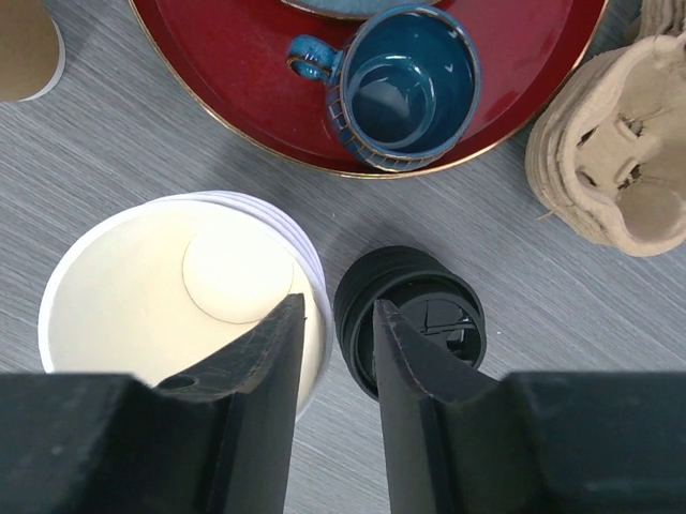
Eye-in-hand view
### Which would be closer to the fingertips, the cup seen at [163, 284] or the red plate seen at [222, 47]?
The cup

### Give the horizontal offset in the image from the fingertips to the blue mug.
0.040m right

### Please estimate how far the blue mug lies ahead of the gripper tips along its pointing axis.
About 0.178m

